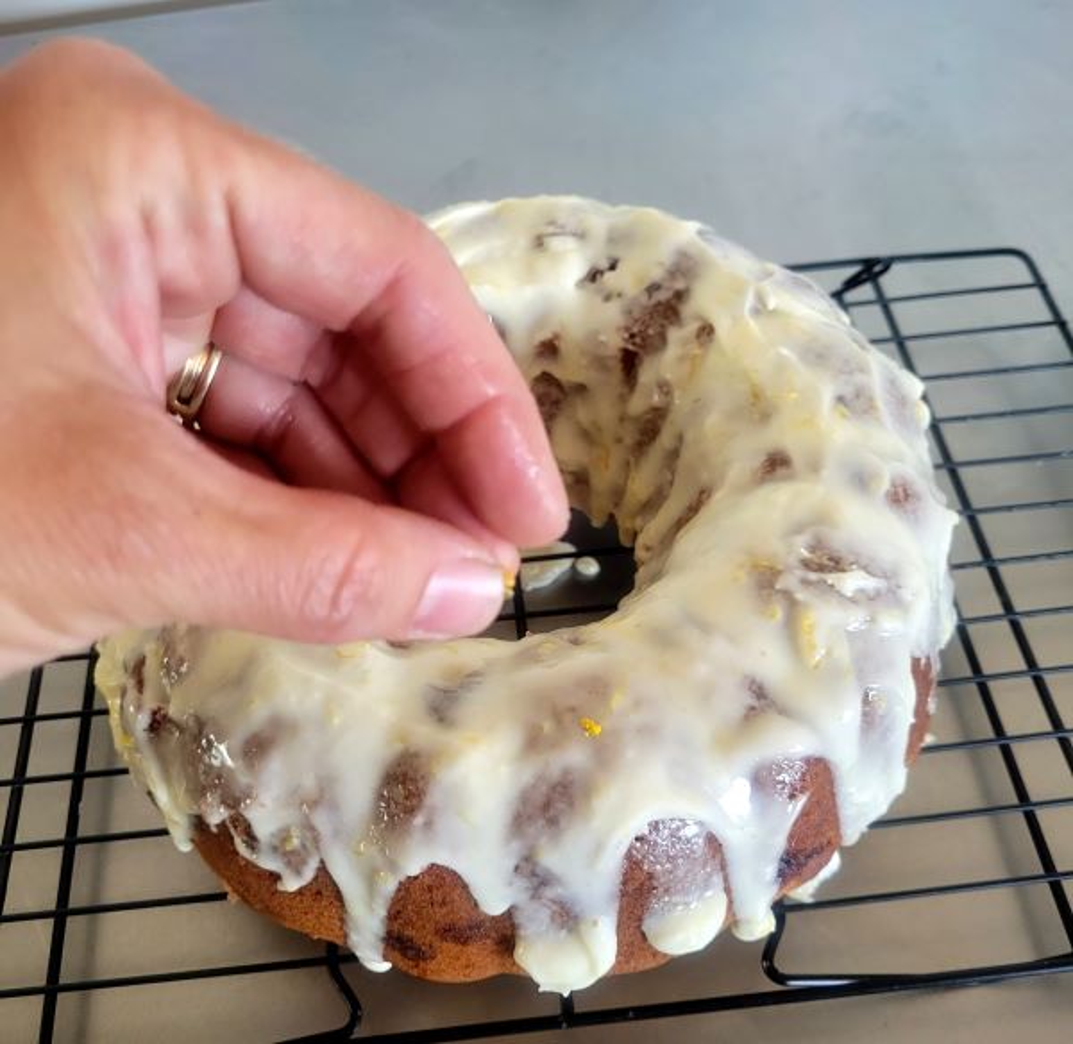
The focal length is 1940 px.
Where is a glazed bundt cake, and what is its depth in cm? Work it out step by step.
Position in the image: (628, 699)
Edge pixels: (299, 928), (878, 356)
Size in pixels = √((878 - 299)² + (928 - 356)²) = 814 px
True size ≈ 22.5 cm
Depth = focal length × true size / size in pixels = 1940 × 22.5 / 814 = 53.6 cm
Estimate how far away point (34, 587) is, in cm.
43.1
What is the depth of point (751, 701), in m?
0.524
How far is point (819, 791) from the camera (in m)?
0.533
